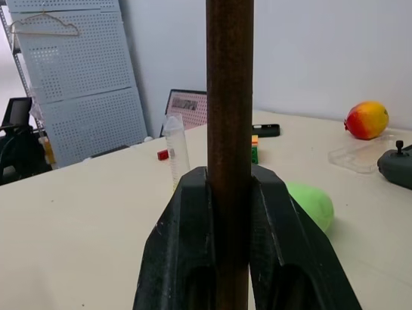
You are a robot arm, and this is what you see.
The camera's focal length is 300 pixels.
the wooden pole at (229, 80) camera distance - 75 millimeters
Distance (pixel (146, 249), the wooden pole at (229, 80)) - 45 millimeters
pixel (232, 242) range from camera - 82 millimeters
